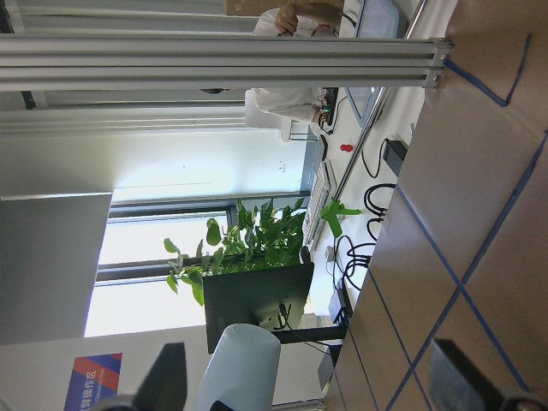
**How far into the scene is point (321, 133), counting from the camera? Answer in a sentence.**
Seen from the camera, point (321, 133) lies at a depth of 1.4 metres.

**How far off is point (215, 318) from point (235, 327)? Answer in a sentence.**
The straight-line distance between point (235, 327) and point (215, 318) is 0.8 metres.

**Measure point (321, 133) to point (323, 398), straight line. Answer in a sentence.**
The direct distance between point (321, 133) and point (323, 398) works out to 0.9 metres.

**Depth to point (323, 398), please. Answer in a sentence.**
In camera coordinates, point (323, 398) has a depth of 1.4 metres.

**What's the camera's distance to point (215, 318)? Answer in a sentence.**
As far as I can tell, point (215, 318) is 1.2 metres from the camera.

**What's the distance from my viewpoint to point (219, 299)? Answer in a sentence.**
As far as I can tell, point (219, 299) is 1.1 metres from the camera.

